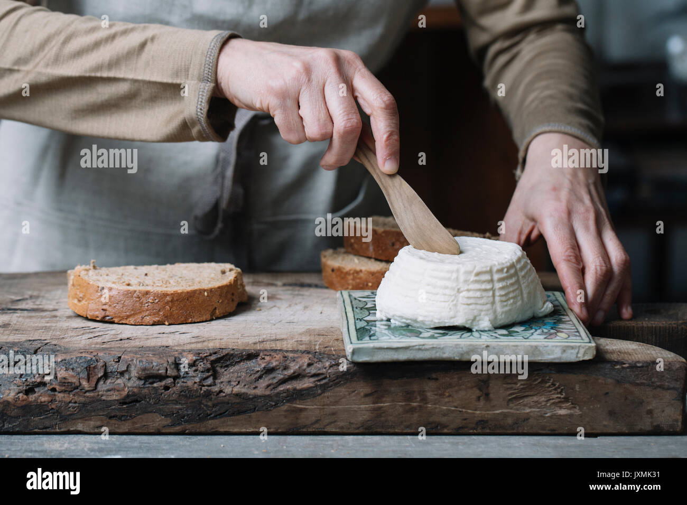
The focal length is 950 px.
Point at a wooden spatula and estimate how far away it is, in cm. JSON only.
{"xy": [409, 209], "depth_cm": 64.0}
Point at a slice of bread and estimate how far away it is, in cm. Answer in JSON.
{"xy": [156, 292], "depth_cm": 63.8}
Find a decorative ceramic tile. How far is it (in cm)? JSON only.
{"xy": [460, 340], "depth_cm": 57.3}
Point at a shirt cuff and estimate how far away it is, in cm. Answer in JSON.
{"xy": [203, 90], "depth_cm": 64.3}
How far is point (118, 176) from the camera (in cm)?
83.2
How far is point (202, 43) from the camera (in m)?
0.64
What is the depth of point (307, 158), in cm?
85.3
